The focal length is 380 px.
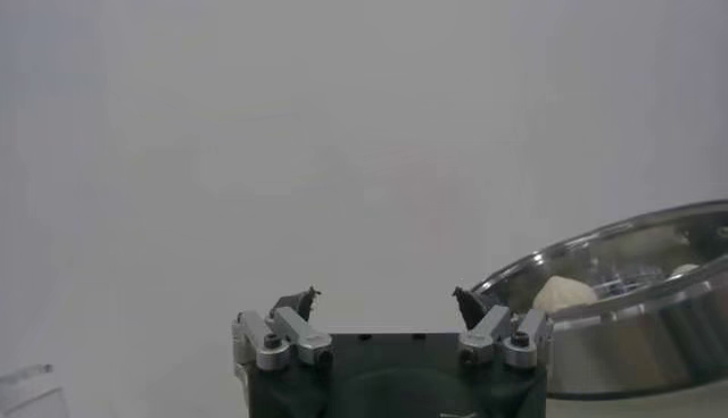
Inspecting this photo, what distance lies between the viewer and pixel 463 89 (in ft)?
2.349

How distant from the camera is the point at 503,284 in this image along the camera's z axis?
0.500 m

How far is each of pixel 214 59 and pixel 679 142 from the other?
89.5cm

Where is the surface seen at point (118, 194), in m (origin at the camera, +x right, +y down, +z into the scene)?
(-0.413, -0.026, 0.620)

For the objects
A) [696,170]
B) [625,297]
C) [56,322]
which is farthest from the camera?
[696,170]

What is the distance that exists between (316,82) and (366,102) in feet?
0.322

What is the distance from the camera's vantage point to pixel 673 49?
0.742m

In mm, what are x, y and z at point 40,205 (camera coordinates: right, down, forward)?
(-530, -9, 603)

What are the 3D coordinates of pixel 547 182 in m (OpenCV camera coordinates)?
(0.351, -0.054, 0.720)

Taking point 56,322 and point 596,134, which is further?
point 596,134

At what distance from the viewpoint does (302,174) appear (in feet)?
2.204

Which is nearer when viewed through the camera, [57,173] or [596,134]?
[57,173]

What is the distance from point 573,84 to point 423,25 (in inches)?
12.53

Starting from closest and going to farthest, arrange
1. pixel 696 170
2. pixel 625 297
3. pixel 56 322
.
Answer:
pixel 625 297, pixel 56 322, pixel 696 170

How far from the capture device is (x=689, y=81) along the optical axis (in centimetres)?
73.8

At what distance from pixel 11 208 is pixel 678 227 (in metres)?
0.944

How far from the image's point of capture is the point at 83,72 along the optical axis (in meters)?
0.613

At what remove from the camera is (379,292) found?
2.250 feet

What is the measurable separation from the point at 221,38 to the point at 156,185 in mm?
278

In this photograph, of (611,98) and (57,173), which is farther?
(611,98)

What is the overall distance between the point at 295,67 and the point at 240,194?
249 millimetres

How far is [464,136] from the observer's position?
0.714m

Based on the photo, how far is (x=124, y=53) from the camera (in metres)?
0.620
